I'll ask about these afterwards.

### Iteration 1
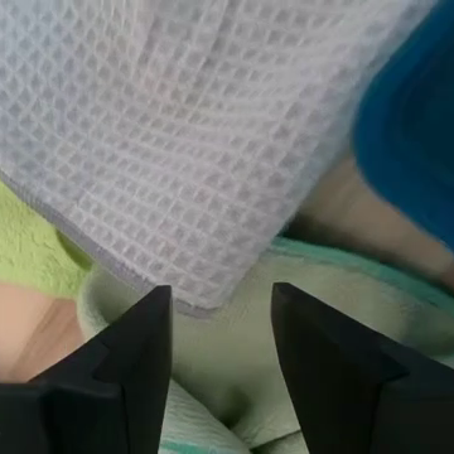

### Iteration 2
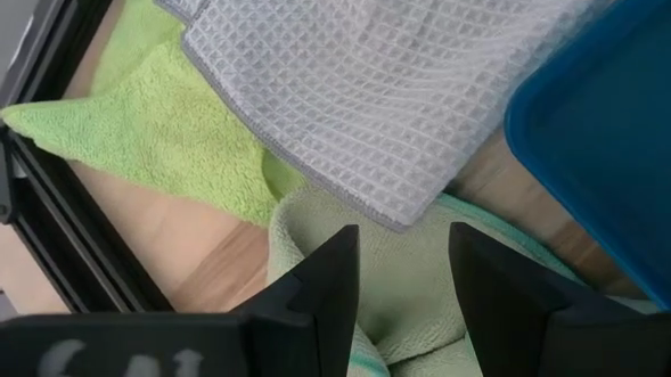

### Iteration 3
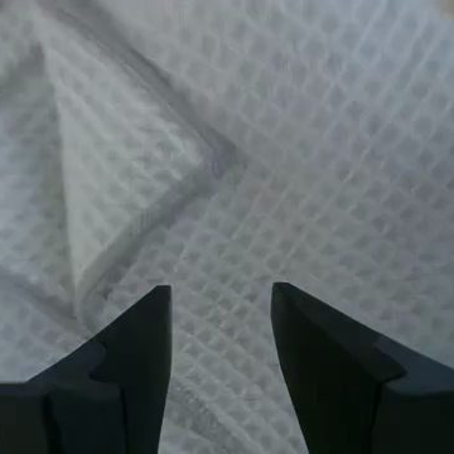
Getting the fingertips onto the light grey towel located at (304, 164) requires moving 31 mm right, 30 mm up and 39 mm forward.
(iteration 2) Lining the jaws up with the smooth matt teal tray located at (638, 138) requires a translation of 116 mm right and 13 mm up.
